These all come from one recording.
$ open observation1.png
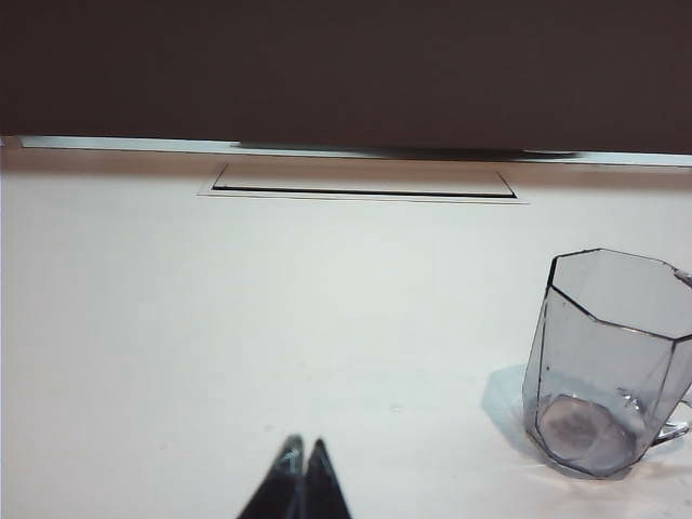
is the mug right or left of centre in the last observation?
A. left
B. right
B.
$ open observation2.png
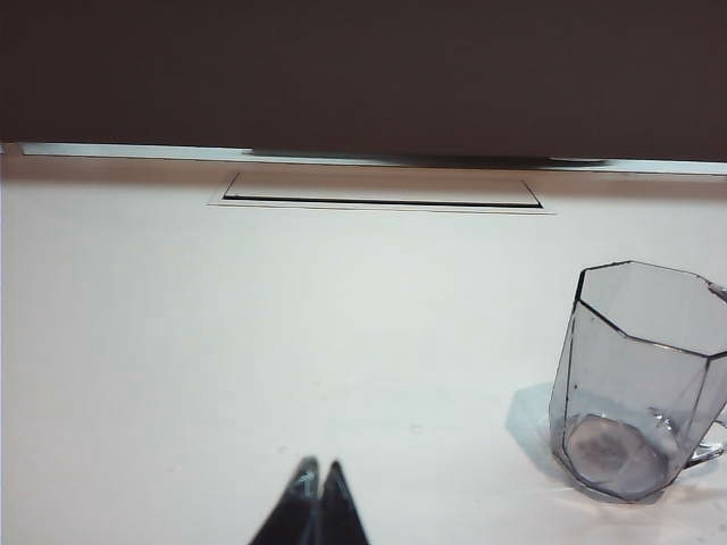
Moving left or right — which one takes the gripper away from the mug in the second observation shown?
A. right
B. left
B.
